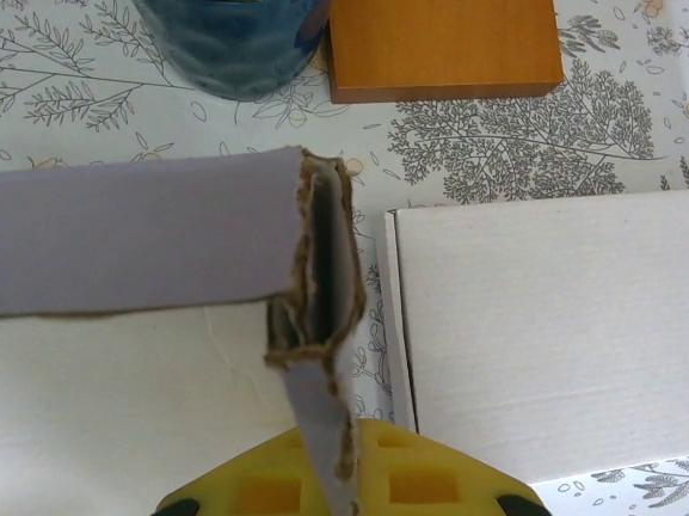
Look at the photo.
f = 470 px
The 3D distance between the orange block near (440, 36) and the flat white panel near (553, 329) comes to 15 centimeters.
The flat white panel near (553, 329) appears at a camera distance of 21 centimeters.
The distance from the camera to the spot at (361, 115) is 24 centimeters.
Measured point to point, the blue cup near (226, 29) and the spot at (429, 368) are 16 centimeters apart.
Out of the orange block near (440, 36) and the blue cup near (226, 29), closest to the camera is the blue cup.
